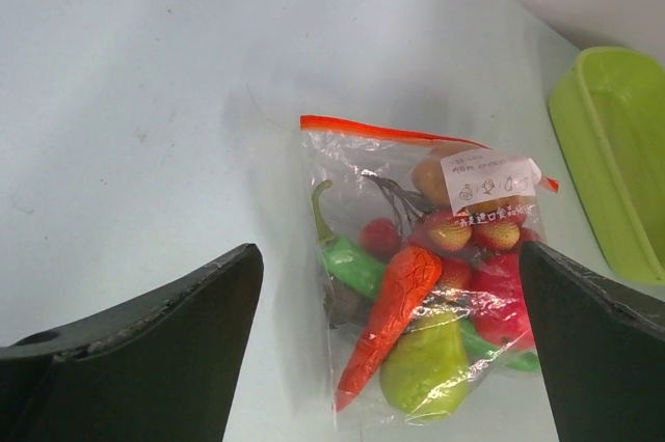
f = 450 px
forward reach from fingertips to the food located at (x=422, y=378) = 31 millimeters
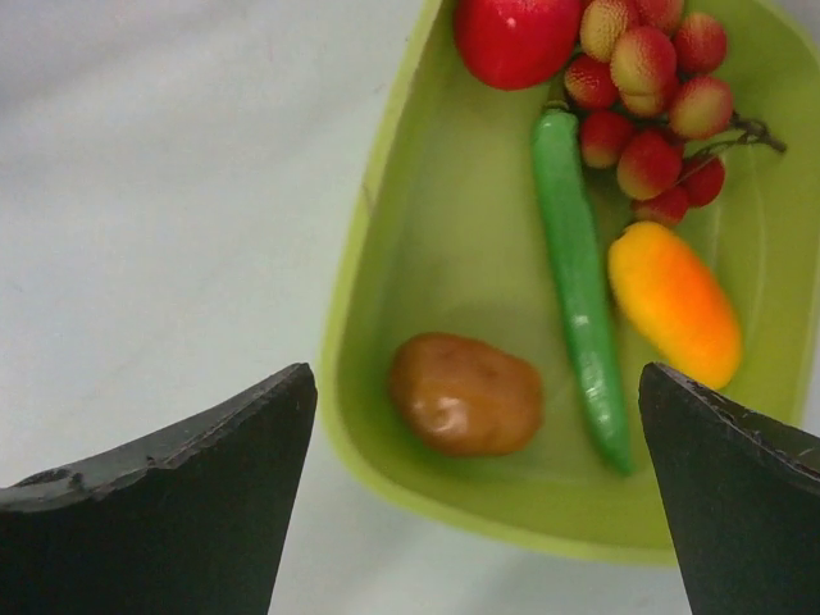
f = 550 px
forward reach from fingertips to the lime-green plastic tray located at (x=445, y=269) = 155 millimeters
